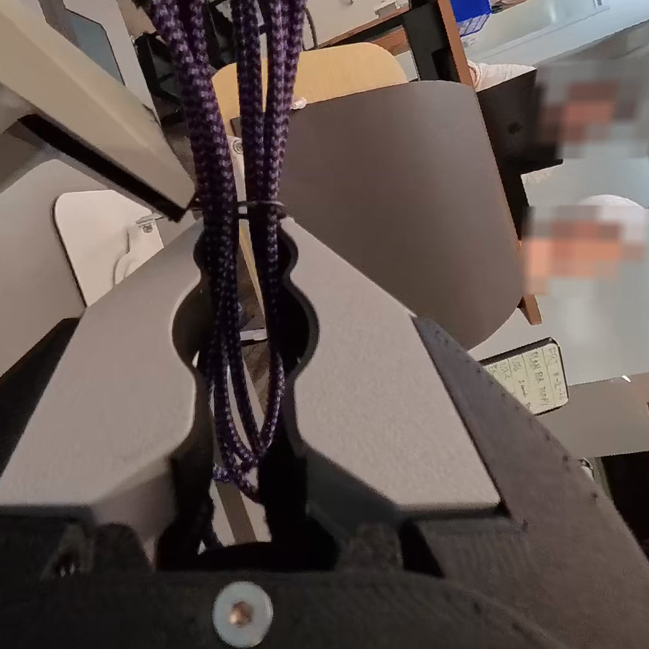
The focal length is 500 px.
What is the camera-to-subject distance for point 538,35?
3.53 metres

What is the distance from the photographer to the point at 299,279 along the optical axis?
0.10 m

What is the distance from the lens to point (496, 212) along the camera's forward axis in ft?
2.07

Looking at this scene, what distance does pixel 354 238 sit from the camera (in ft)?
1.58

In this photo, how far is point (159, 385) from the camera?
0.08 metres

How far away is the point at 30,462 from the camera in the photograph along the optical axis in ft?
0.21

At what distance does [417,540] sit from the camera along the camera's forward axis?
0.07 m

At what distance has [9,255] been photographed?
354mm

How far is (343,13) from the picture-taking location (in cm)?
368.1
